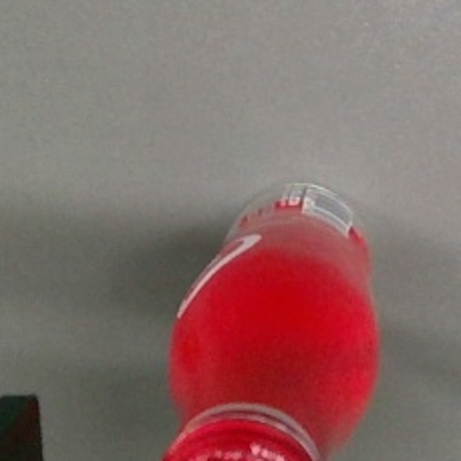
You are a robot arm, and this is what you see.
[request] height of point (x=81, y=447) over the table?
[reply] 0 centimeters.
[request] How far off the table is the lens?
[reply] 29 centimeters.
